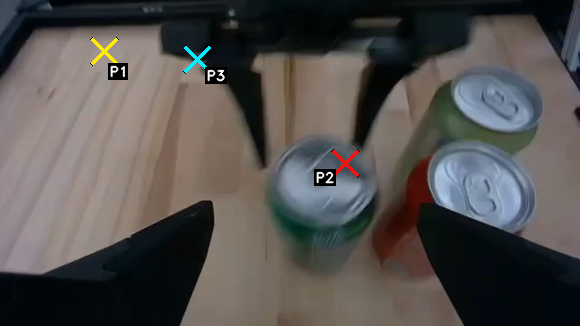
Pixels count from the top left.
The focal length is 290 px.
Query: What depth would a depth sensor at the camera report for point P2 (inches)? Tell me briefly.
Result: Maybe 6 inches.
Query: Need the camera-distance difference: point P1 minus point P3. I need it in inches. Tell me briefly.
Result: About 9 inches.
